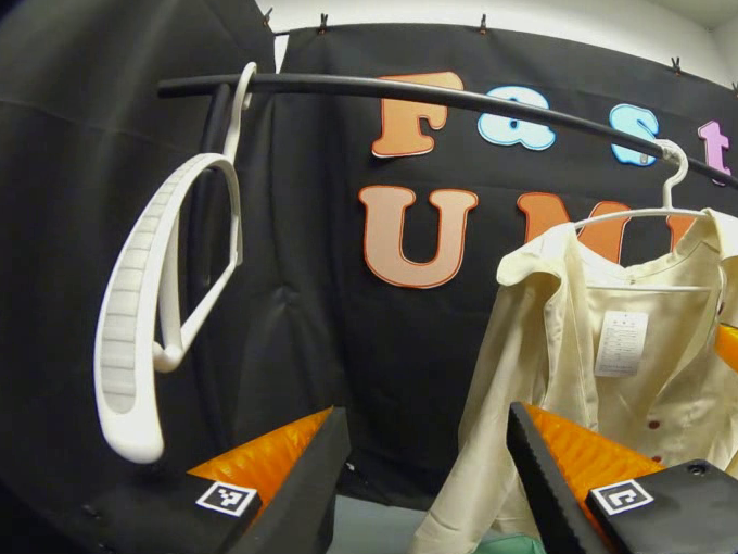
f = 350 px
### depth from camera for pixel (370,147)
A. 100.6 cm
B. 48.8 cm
A

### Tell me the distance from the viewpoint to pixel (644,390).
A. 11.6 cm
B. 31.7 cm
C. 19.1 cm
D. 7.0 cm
B

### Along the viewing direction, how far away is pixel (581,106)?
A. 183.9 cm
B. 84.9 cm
B

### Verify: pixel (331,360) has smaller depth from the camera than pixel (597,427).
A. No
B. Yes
A

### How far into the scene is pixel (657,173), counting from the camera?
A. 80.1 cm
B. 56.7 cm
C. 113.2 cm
A

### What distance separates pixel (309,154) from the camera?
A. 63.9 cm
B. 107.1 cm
B

